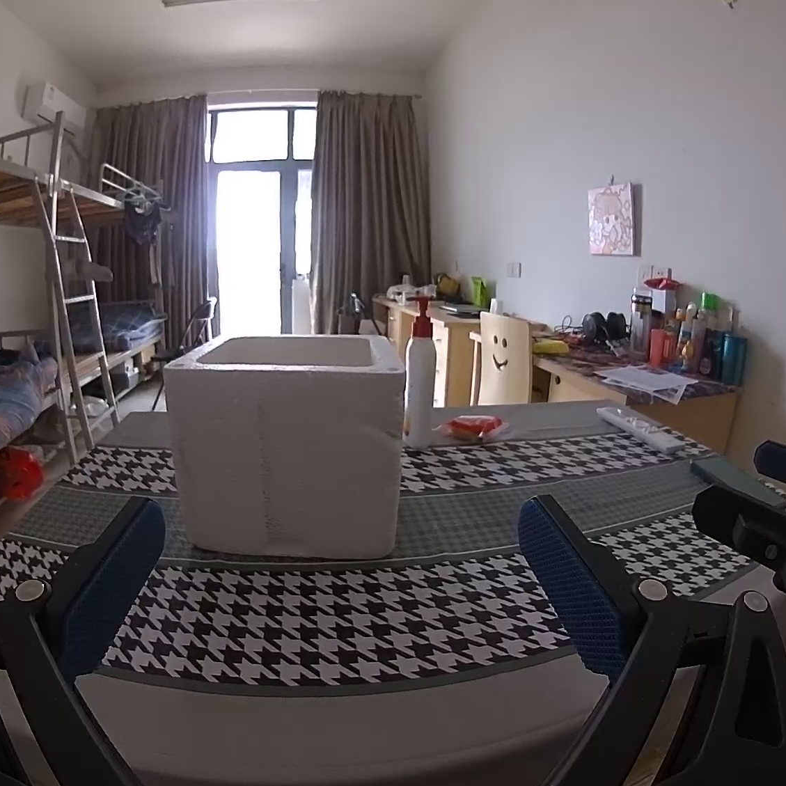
To get to the white remote, must the white foam box at column 285, row 427 move right or left in the picture?
right
With the grey cloth at column 370, row 232 as the goal, is the required motion of the white remote to the left or to the right in the image?
left
Imagine the robot picked up the white remote and placed it at the grey cloth at column 370, row 232. Would it have moved the object closer to the camera or farther from the camera?
farther
Considering only the image's vertical axis, to reach the white remote, which way does the grey cloth at column 370, row 232 need to move?
down
Considering only width, is the white foam box at column 285, row 427 narrow enough to pass between fingers opened to 20 inches?
Yes.
In the image, going from the grey cloth at column 370, row 232 to the white foam box at column 285, row 427, is the direction up or down?
down
